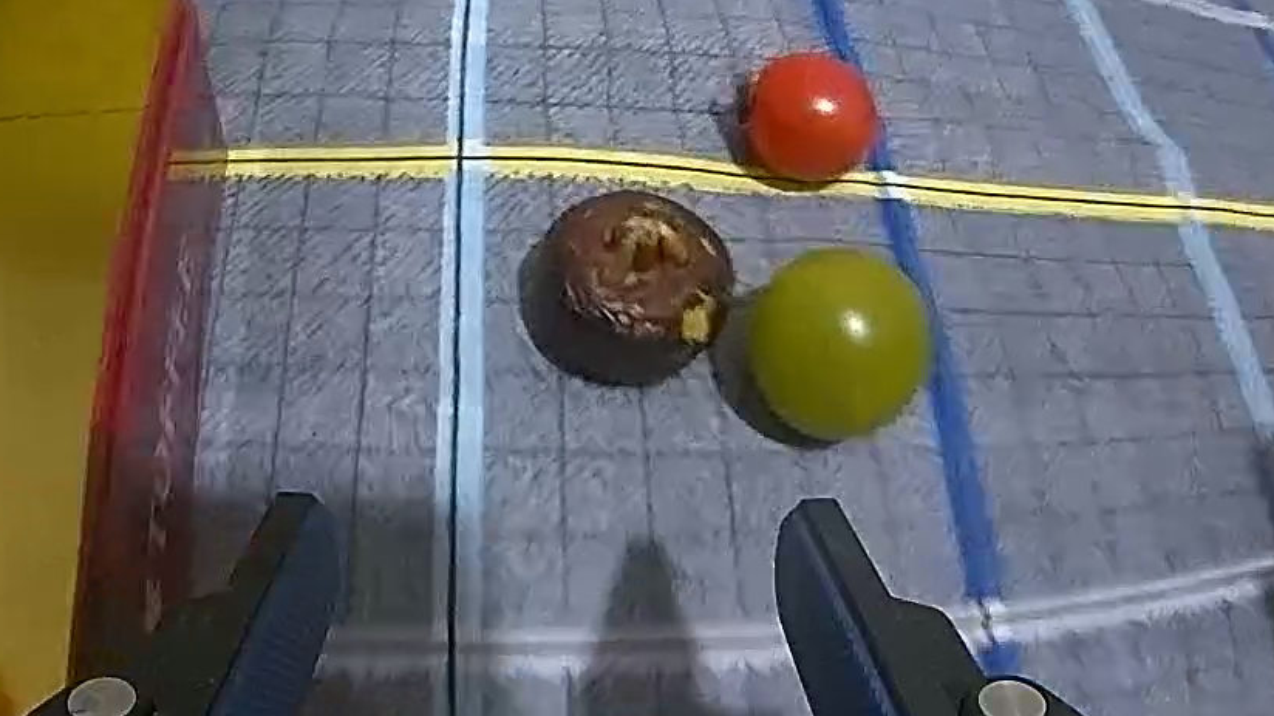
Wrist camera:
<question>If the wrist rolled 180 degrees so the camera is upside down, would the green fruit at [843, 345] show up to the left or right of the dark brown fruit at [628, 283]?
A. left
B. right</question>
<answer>A</answer>
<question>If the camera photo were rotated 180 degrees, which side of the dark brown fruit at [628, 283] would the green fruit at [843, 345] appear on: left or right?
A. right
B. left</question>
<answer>B</answer>
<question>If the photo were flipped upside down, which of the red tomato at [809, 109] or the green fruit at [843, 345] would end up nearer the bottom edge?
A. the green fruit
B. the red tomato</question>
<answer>B</answer>
